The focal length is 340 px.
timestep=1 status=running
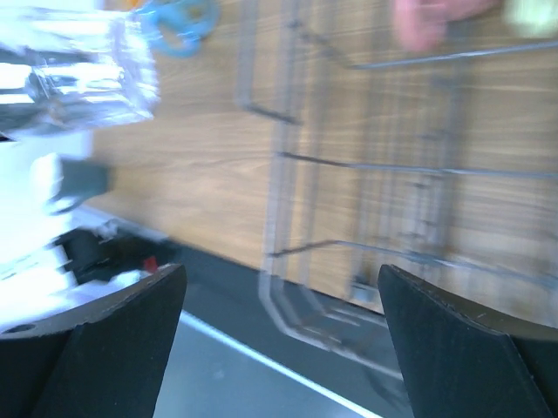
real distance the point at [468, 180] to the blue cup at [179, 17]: 17.5 inches
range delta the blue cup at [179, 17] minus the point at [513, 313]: 6.5 inches
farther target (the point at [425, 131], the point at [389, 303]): the point at [425, 131]
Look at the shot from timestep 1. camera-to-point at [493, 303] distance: 12.9 inches
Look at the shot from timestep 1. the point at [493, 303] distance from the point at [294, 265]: 9.2 inches
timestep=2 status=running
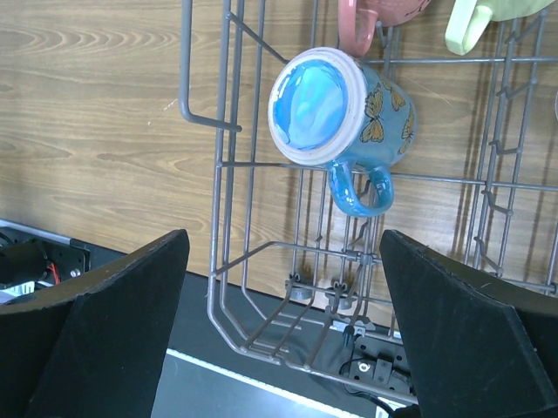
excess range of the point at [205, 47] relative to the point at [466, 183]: 4.1 inches
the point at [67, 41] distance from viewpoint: 20.3 inches
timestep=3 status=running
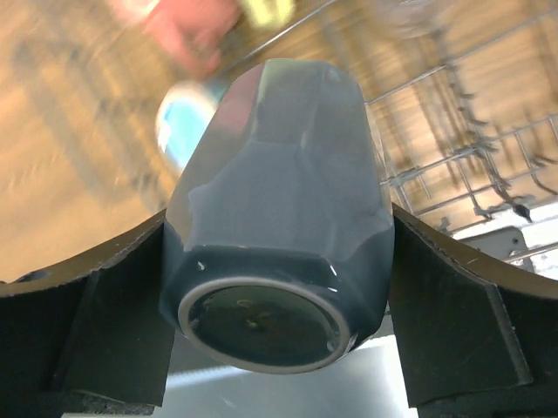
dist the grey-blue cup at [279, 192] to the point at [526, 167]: 14.4 inches
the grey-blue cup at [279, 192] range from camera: 4.1 inches
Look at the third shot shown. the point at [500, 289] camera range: 2.7 inches
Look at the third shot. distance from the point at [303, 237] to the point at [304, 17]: 14.6 inches
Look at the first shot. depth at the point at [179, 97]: 22.5 inches
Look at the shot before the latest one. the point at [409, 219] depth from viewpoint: 13.4 inches
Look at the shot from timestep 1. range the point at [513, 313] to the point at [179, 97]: 21.9 inches
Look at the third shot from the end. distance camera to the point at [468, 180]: 13.3 inches
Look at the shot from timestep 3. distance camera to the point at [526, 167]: 14.1 inches
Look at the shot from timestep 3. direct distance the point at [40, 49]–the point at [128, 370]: 23.8 inches
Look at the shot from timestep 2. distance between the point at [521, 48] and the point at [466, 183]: 4.8 inches
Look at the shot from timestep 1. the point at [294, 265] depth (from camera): 18.2 inches
